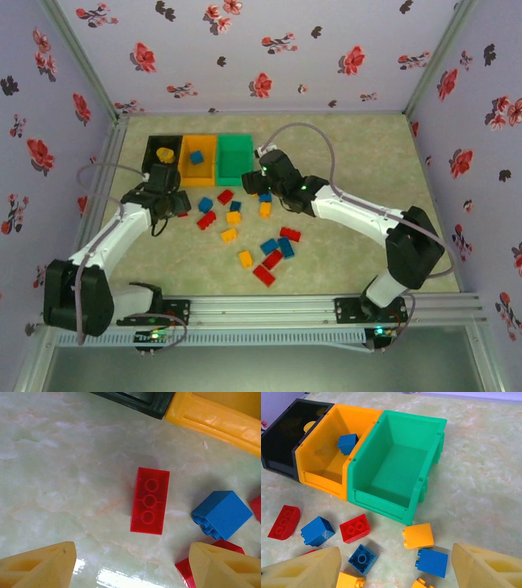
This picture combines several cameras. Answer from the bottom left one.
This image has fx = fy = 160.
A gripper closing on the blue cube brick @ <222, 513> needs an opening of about 5.0 cm.
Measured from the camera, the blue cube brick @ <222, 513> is 15.3 cm away.
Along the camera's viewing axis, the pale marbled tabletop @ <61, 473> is 17.6 cm out.
